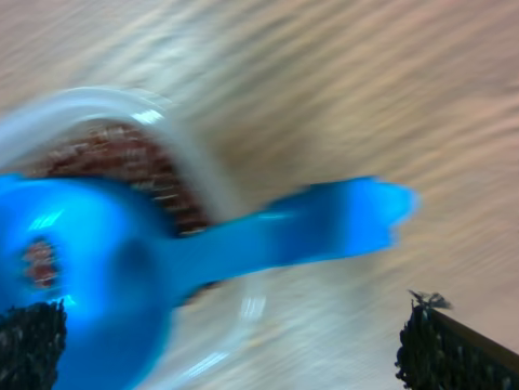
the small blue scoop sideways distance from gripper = left by 0.05 m
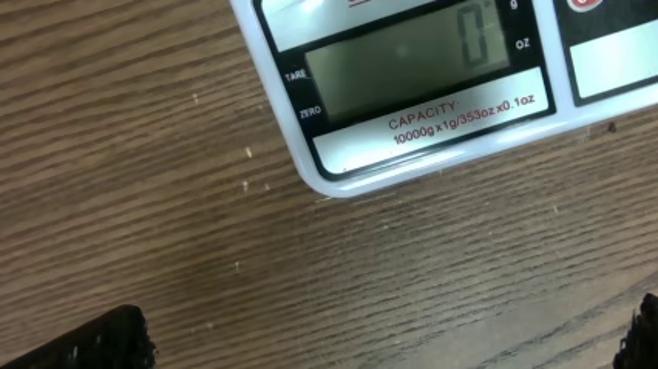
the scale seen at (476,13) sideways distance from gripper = right by 0.02 m
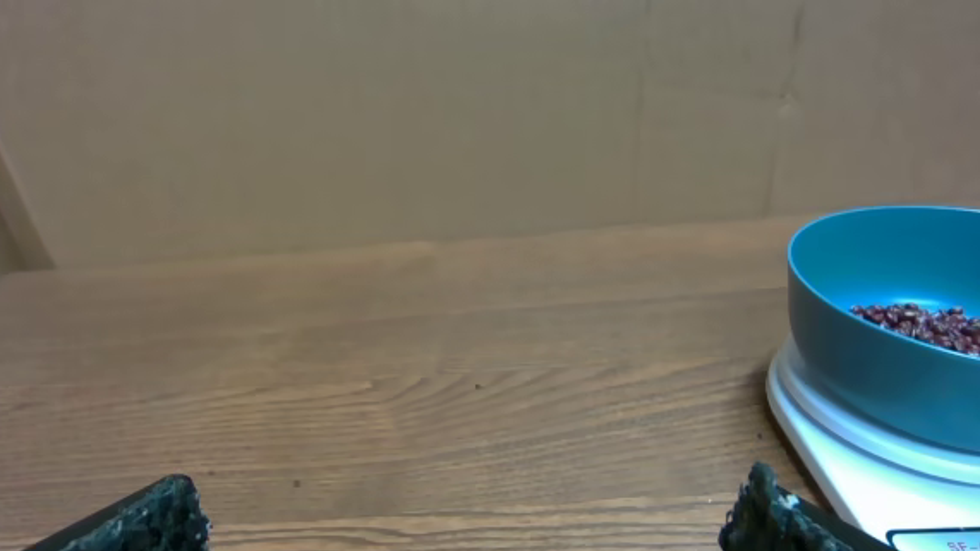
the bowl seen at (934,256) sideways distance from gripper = right by 0.28 m
